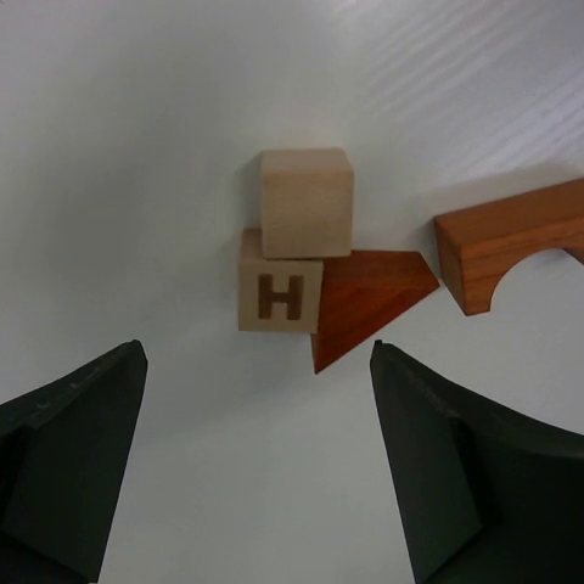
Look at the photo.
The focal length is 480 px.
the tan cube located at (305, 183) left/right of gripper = right
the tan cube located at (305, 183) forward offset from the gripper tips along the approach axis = 4 centimeters
